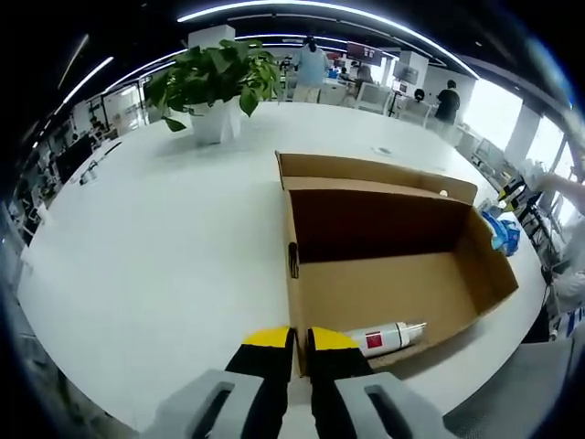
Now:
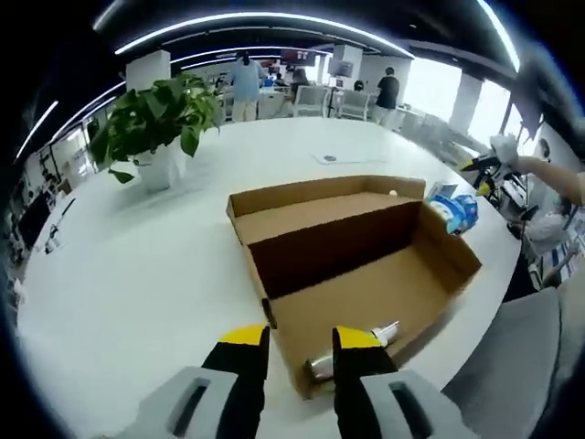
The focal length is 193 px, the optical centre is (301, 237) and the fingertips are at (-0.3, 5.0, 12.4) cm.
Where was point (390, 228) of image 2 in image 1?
[437, 224]
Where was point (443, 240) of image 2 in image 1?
[486, 254]
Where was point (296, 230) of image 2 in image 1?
[344, 190]
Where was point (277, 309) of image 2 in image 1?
[303, 274]
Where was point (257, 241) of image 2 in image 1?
[301, 189]
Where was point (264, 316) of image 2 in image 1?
[288, 267]
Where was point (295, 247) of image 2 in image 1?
[339, 209]
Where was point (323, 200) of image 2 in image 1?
[374, 182]
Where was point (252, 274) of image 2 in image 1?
[287, 224]
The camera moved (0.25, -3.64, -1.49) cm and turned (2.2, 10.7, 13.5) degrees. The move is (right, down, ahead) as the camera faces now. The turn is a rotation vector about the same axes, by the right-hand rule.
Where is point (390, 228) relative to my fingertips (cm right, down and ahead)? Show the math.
Match in image 1: (437, 224)
Lens distortion: too large to triangulate
Depth ≈ 28.2 cm
Right of the camera ≈ 14.1 cm
Down from the camera ≈ -1.5 cm
From the fingertips = (right, down, depth) - fingertips = (14.1, -1.5, 28.2) - (-0.3, 5.0, 12.4) = (14.4, -6.5, 15.8) cm
Between the fingers? no
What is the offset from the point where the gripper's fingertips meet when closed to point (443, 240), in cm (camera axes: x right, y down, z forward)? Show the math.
Match in image 1: (486, 254)
Lens distortion: too large to triangulate
Depth ≈ 25.1 cm
Right of the camera ≈ 23.1 cm
Down from the camera ≈ 0.5 cm
From the fingertips = (right, down, depth) - fingertips = (23.1, 0.5, 25.1) - (-0.3, 5.0, 12.4) = (23.4, -4.5, 12.7) cm
Between the fingers? no
